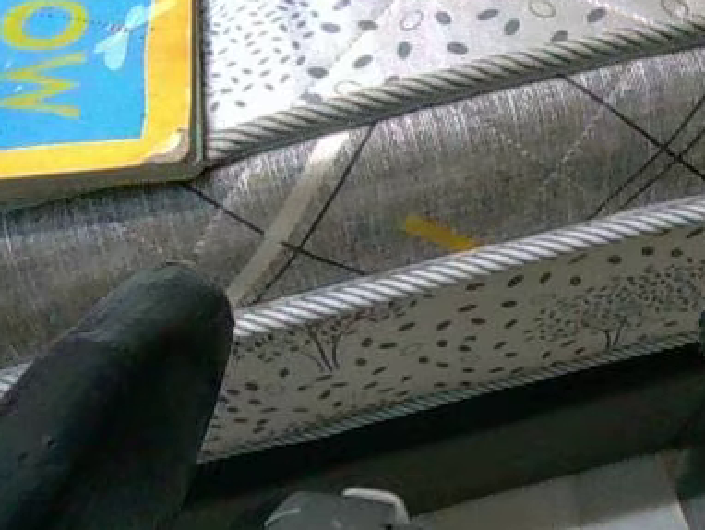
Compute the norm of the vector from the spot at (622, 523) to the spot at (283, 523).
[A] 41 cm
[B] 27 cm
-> A
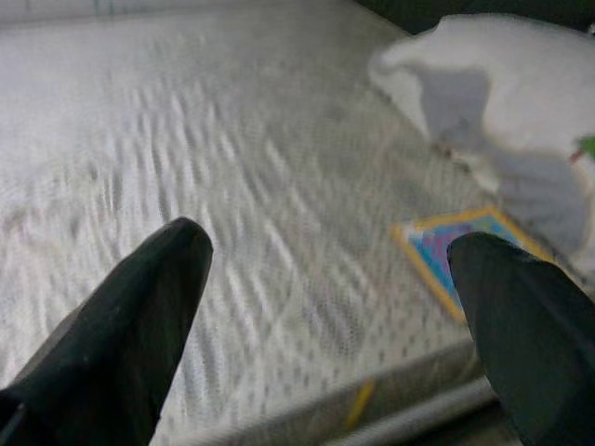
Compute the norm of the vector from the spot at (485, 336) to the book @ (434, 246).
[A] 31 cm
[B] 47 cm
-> B
